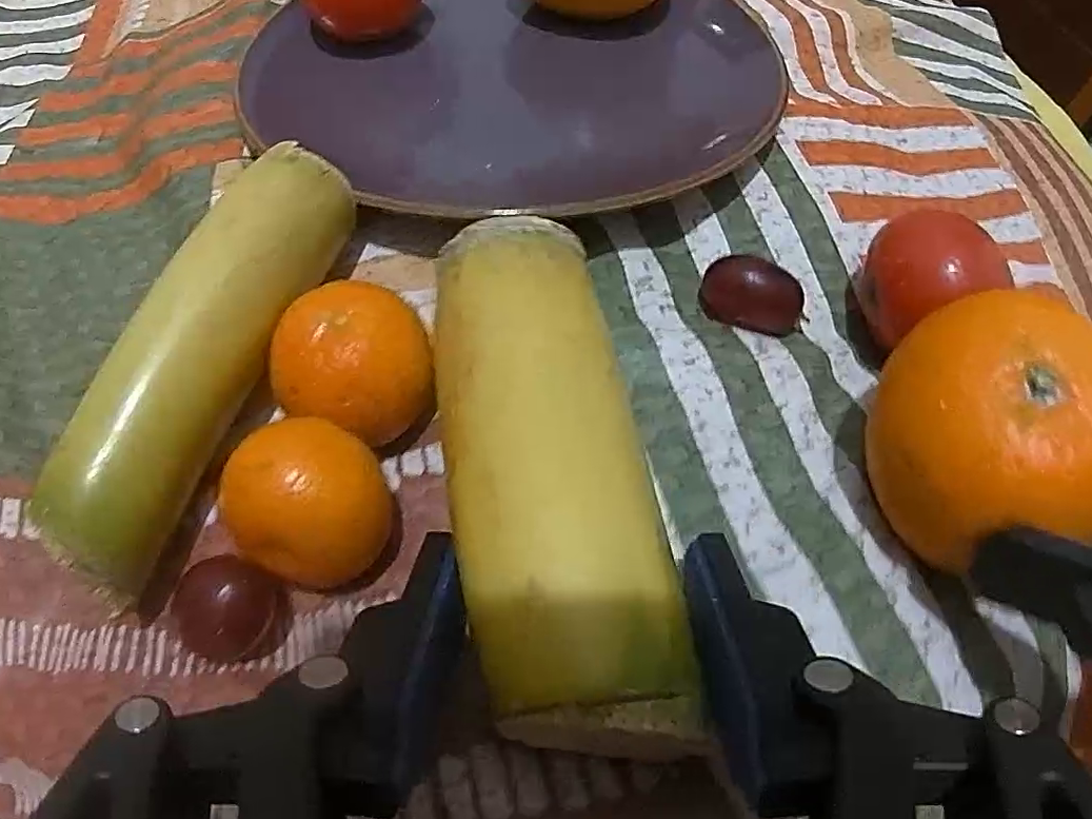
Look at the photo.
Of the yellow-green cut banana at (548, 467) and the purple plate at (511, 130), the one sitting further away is the purple plate.
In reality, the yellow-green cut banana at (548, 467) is 0.04m wide.
